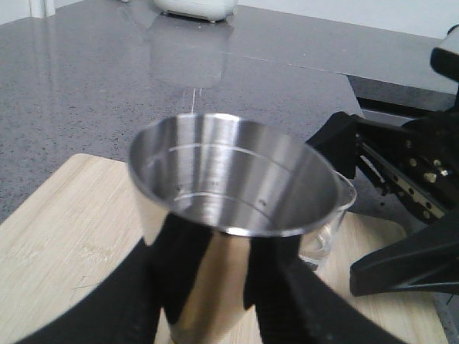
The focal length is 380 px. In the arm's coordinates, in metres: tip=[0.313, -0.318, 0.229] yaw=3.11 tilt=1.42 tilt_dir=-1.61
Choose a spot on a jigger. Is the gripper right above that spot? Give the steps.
Jigger: pixel (231, 201)
Going straight down, the gripper lands at: (211, 255)
Error right in the image ≈ 0.004 m
Error up in the image ≈ 0.001 m
Image right, in the arm's axes = (cos(yaw), sin(yaw)) = (cos(3.11), sin(3.11)) = (-1.000, 0.032)
Image up, in the arm's axes = (-sin(yaw), cos(yaw)) = (-0.032, -1.000)
Move = error right * image right + error up * image up = 0.004 * (-1.000, 0.032) + 0.001 * (-0.032, -1.000) = (-0.004, -0.001) m
New position = tip + move = (0.313, -0.318) + (-0.004, -0.001) = (0.309, -0.319) m
Length of the move = sqrt((-0.004)^2 + (-0.001)^2) = 0.004 m
Lined up (within 0.02 m)? 0.004 < 0.02, so yes
